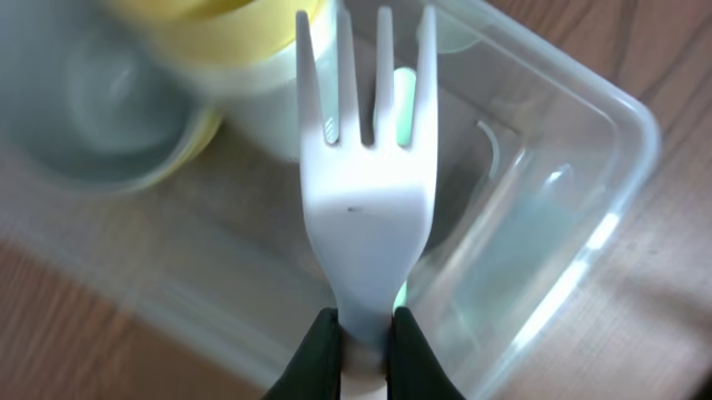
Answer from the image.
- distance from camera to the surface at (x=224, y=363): 11 inches
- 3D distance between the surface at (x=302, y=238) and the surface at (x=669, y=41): 10 inches
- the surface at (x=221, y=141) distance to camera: 10 inches
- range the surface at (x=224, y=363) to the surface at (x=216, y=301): 2 inches
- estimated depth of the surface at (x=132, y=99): 9 inches
